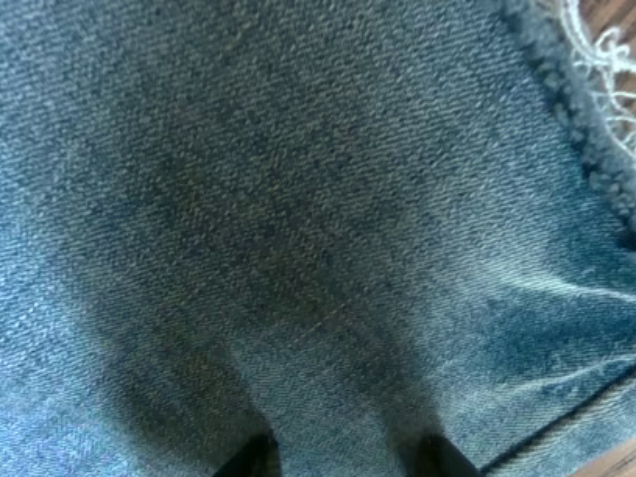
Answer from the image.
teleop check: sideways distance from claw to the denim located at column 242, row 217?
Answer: 1.4 cm to the left
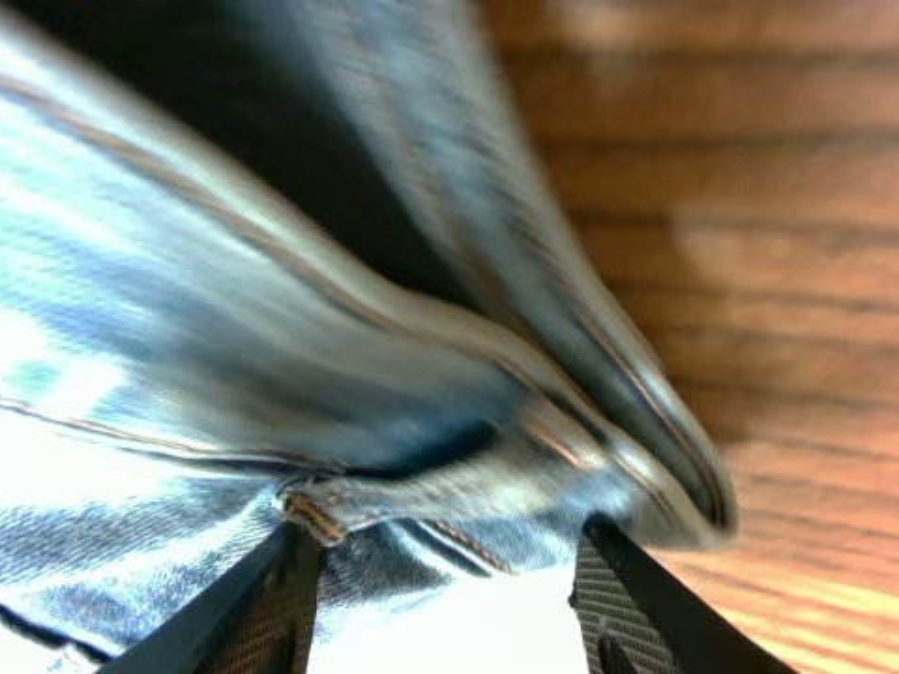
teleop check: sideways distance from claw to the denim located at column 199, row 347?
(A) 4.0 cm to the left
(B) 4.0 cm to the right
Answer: (A)
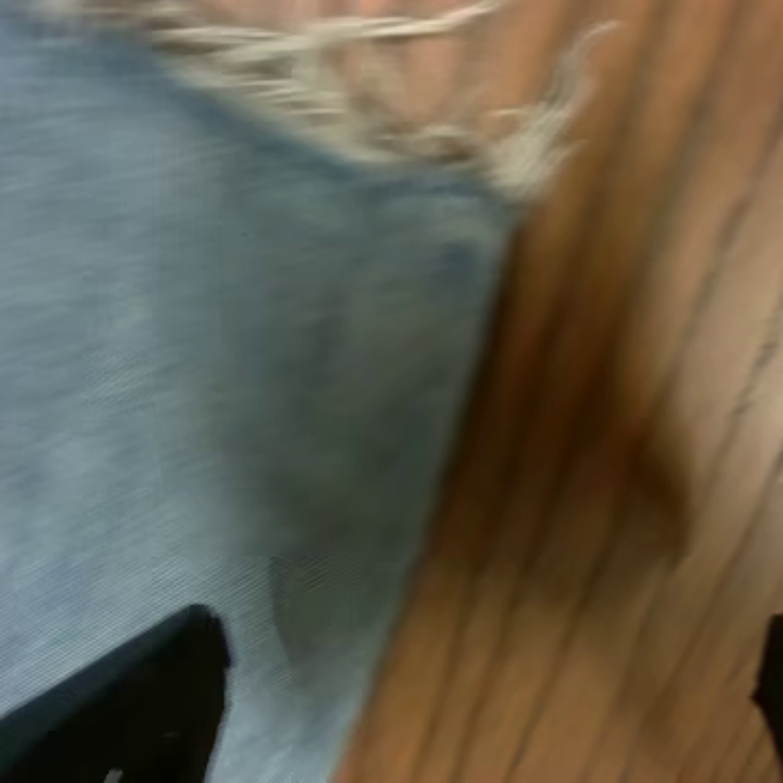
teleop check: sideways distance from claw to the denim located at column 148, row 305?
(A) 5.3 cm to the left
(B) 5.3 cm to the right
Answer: (A)
